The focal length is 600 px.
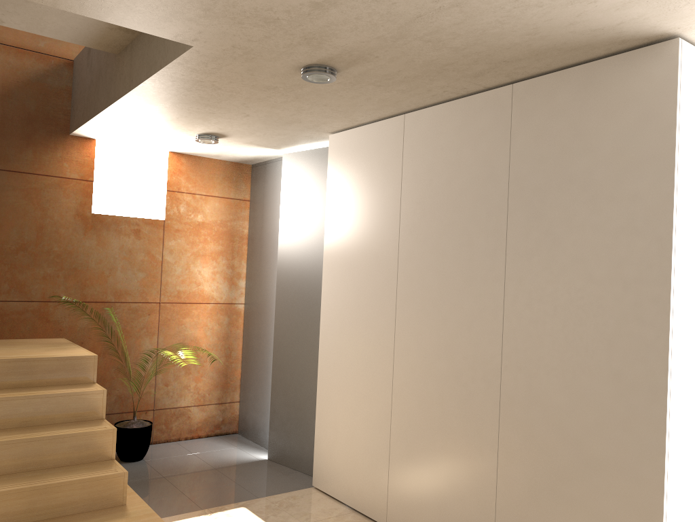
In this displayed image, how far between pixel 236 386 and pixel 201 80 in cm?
322

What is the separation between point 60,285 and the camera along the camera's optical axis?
4716mm

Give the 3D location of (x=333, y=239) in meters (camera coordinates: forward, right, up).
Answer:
(4.17, -0.10, 0.15)

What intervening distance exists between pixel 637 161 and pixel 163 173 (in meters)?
3.99

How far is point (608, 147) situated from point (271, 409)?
336 cm

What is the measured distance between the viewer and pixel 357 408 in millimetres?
3859

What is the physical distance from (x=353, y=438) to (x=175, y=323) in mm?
2169

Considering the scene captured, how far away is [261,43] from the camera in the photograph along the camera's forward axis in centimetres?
267

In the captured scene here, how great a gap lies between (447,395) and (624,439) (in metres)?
0.99

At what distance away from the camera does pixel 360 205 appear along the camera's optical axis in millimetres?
3950

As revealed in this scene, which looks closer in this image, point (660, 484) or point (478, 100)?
point (660, 484)

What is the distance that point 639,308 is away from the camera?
2.43 meters

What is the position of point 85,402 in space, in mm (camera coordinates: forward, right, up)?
(3653, -1588, -855)

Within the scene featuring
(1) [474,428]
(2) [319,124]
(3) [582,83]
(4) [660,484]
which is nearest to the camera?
(4) [660,484]

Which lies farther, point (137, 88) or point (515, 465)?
point (137, 88)

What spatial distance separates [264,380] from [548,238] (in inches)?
126

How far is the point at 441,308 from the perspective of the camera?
3309 millimetres

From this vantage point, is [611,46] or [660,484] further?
[611,46]

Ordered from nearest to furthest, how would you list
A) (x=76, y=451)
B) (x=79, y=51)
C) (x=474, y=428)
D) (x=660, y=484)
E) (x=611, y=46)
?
(x=660, y=484)
(x=611, y=46)
(x=474, y=428)
(x=76, y=451)
(x=79, y=51)

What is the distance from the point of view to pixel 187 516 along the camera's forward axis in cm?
362

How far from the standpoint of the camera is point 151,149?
5.17m

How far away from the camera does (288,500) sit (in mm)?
3955

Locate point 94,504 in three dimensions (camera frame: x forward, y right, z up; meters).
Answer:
(3.21, -1.35, -1.30)
